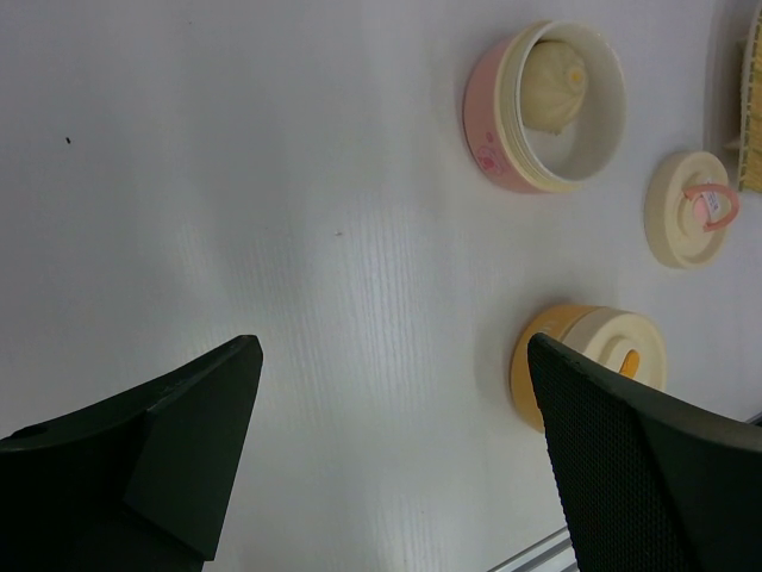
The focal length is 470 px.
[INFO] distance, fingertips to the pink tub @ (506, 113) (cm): 21.0
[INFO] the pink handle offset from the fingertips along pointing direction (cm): 27.7
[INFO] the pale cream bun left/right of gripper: right
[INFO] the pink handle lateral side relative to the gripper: right
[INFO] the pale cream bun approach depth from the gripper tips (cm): 22.5
